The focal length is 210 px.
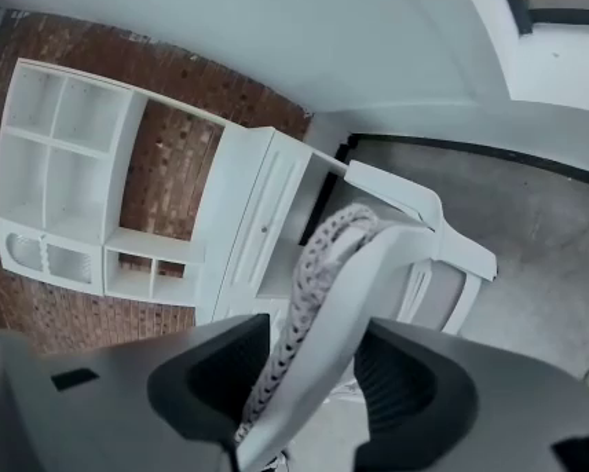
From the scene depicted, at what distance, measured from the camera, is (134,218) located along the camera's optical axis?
1063 mm

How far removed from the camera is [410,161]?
0.911 meters

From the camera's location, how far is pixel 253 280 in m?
0.771

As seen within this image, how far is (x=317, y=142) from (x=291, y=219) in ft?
1.800

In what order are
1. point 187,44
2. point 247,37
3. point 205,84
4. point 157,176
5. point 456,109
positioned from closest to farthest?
point 456,109 < point 247,37 < point 187,44 < point 205,84 < point 157,176

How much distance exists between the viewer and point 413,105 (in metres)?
0.579

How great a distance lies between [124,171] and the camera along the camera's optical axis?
861 millimetres

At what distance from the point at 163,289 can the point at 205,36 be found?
127.2 cm

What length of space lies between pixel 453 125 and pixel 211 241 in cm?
113.2

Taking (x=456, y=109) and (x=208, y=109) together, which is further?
(x=208, y=109)

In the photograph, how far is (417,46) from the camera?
0.315 metres

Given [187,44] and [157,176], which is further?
[157,176]

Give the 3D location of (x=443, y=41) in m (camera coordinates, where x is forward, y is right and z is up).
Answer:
(0.260, 0.304, 0.402)

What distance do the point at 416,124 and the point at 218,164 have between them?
3.181ft

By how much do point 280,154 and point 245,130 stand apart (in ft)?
1.163

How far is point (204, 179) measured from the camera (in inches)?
44.85

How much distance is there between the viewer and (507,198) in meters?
0.527

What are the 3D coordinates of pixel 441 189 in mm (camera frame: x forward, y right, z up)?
(768, 640, 197)

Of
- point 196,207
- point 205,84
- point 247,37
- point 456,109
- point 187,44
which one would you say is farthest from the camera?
point 196,207

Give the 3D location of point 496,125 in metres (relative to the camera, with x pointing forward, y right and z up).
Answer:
(0.410, 0.605, 0.324)

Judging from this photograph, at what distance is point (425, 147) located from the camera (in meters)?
0.842

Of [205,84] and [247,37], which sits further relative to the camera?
[205,84]

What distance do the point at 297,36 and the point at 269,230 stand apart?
2.071 ft
